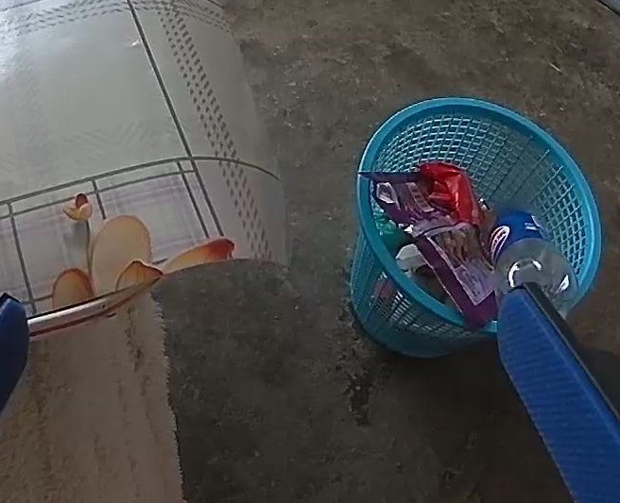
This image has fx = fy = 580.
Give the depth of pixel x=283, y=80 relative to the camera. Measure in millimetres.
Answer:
834 mm
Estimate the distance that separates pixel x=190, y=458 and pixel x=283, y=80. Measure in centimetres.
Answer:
54.4 cm
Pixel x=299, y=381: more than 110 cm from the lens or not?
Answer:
no
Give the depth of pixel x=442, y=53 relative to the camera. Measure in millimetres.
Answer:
913 mm
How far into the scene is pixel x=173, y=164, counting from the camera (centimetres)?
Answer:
18.9 cm
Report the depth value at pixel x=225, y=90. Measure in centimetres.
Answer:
22.6 cm
